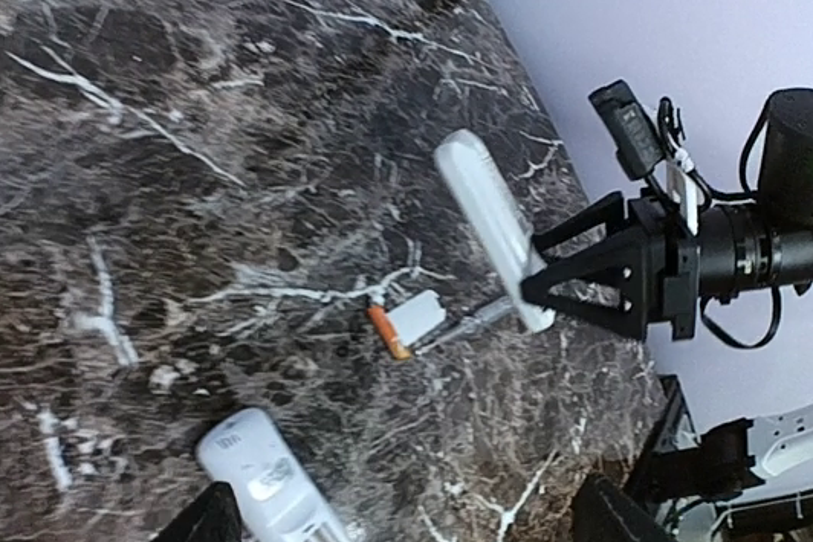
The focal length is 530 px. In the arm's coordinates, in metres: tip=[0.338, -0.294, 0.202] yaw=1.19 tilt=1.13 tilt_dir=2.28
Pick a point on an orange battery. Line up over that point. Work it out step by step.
Orange battery: at (376, 313)
Going straight down, the gripper lands at: (132, 483)
Gap right in the image ~ 0.146 m
Gap up in the image ~ 0.126 m
Image right, in the arm's axes = (cos(yaw), sin(yaw)) = (cos(1.19), sin(1.19)) = (0.372, 0.928)
Image up, in the arm's axes = (-sin(yaw), cos(yaw)) = (-0.928, 0.372)
Move = gap right * image right + gap up * image up = 0.146 * (0.372, 0.928) + 0.126 * (-0.928, 0.372) = (-0.063, 0.182) m
New position = tip + move = (0.338, -0.294) + (-0.063, 0.182) = (0.275, -0.112) m
Distance to move = sqrt((-0.063)**2 + 0.182**2) = 0.193 m
Lined up before the move (within 0.02 m)? 0.193 >= 0.02, so no
